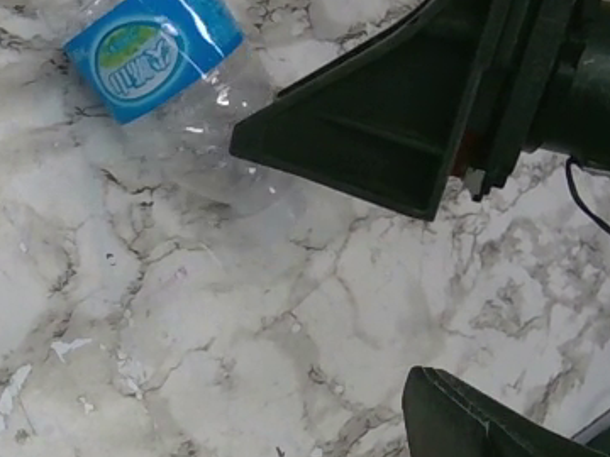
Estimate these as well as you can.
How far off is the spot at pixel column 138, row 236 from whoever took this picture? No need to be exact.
32 cm
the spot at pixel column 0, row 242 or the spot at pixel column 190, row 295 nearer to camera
The spot at pixel column 0, row 242
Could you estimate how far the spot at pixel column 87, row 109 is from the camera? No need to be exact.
32 cm
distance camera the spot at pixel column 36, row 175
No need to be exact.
29 cm
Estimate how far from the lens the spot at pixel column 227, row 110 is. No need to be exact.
36 cm
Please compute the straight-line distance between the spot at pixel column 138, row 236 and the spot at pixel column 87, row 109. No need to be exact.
6 cm
